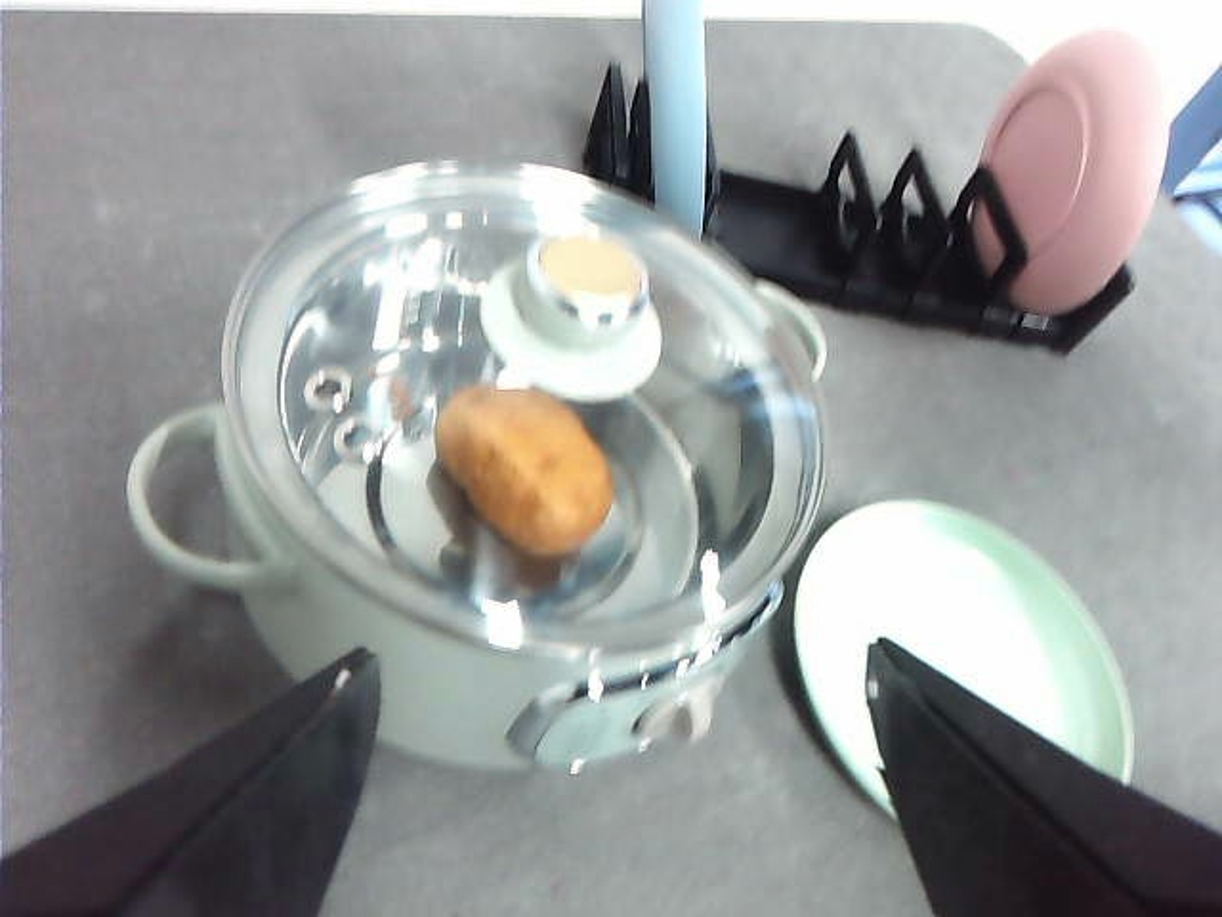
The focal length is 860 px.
Q1. Going from the bottom of the image toward the top, which do you get to later: the potato or the lid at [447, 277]?
A) the lid
B) the potato
A1. A) the lid

Q2. If paint floods the photo upward from the bottom, does the potato stay clear of it longer than the lid?
A) no
B) yes
A2. A) no

